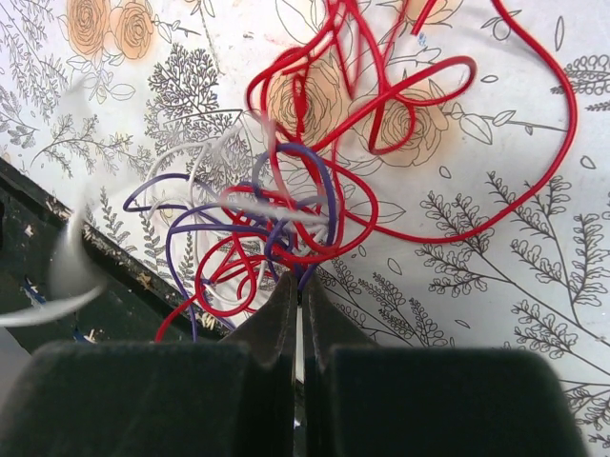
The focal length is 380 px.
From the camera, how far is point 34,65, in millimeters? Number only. 234
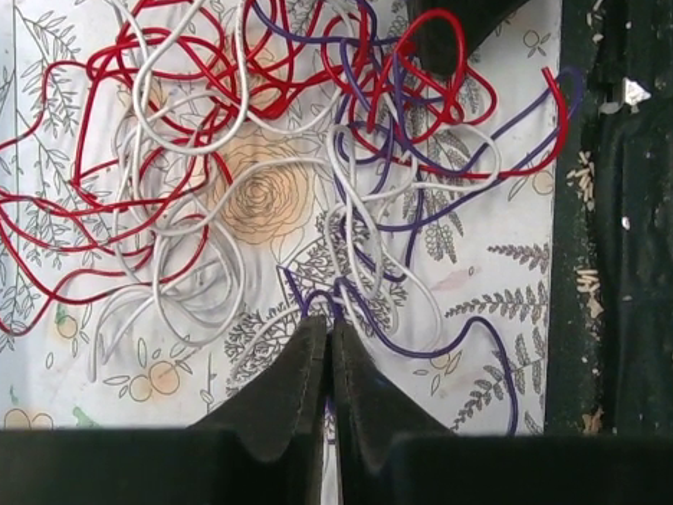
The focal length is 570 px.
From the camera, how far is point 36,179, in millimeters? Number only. 214
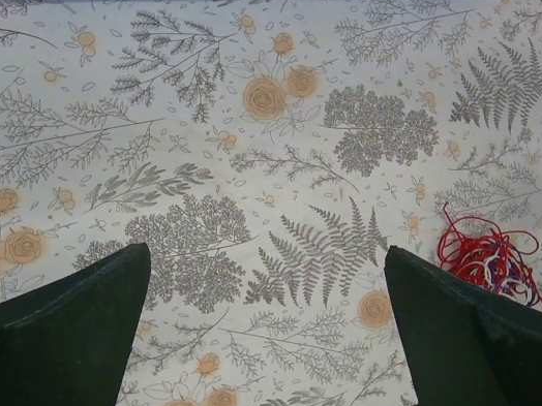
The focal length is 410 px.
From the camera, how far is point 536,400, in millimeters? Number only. 65
